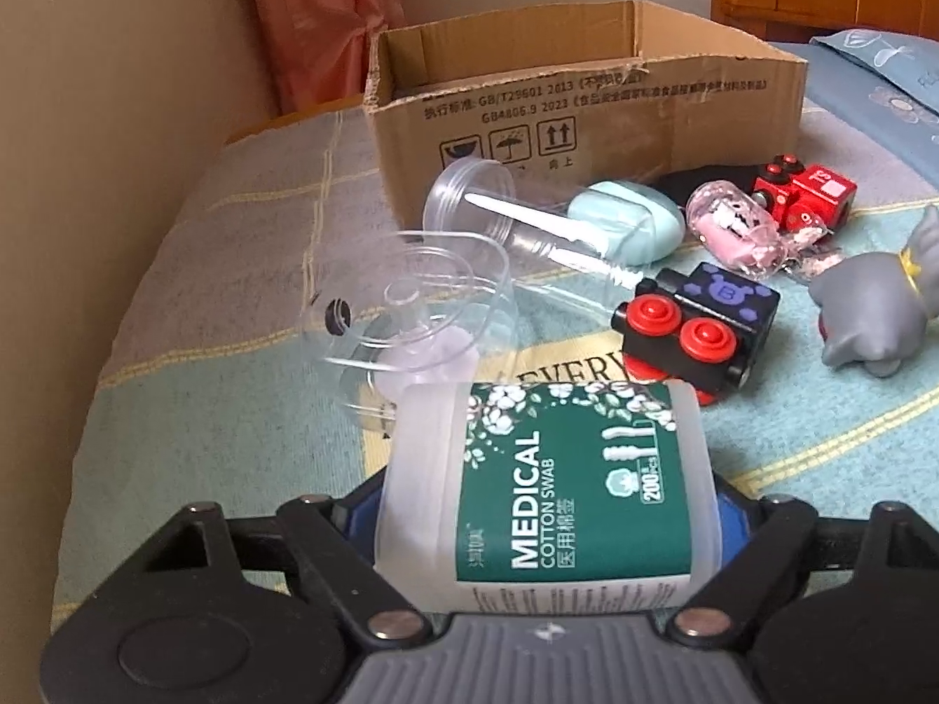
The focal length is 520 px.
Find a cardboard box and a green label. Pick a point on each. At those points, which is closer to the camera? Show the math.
Cardboard box: at (584, 93), depth ~ 23.2 cm
Green label: at (572, 475), depth ~ 11.6 cm
Depths: 11.6 < 23.2
Answer: green label
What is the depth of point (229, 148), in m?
0.401
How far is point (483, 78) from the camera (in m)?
0.426
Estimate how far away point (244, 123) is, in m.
0.598
